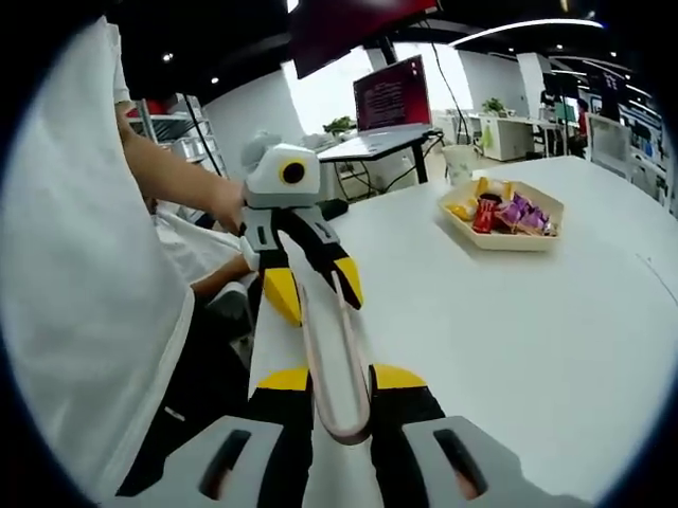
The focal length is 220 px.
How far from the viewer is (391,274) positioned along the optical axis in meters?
0.262

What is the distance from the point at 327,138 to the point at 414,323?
2385 mm

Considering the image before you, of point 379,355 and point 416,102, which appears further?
point 416,102

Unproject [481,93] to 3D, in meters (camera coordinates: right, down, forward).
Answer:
(3.148, -3.828, 3.236)

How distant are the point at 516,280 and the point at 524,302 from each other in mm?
31

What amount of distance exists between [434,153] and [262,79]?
3669 millimetres

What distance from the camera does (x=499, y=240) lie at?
0.211 m

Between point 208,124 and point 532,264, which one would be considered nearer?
point 532,264

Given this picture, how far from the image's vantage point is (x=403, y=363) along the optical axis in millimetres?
168

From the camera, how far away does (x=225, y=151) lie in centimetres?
356.2

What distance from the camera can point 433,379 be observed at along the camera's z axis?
14.6cm

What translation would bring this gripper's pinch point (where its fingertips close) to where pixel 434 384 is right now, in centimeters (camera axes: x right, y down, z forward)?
(5.9, 3.9, 1.5)

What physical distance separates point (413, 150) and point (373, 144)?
0.244m

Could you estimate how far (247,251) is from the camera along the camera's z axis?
0.597 ft

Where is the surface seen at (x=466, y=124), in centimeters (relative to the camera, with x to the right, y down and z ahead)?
(231.0, -257.1, 311.9)

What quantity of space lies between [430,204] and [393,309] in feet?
0.829

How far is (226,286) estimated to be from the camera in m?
0.624

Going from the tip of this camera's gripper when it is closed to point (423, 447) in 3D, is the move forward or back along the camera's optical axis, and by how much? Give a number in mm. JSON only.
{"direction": "back", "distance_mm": 84}

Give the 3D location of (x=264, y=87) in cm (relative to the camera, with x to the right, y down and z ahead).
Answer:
(-147.6, -330.1, 307.4)

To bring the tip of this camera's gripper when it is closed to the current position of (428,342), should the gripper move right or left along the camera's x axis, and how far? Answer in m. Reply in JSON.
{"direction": "right", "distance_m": 0.063}

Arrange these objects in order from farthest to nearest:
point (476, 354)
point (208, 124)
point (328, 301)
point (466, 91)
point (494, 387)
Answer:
1. point (466, 91)
2. point (208, 124)
3. point (328, 301)
4. point (476, 354)
5. point (494, 387)

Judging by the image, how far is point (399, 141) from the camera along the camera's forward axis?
495 millimetres

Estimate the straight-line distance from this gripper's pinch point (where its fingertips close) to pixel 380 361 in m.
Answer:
0.059

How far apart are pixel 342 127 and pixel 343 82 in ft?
7.298

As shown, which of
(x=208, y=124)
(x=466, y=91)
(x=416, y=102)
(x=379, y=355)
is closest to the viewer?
(x=379, y=355)

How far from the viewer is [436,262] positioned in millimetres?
253

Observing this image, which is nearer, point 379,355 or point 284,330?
point 379,355
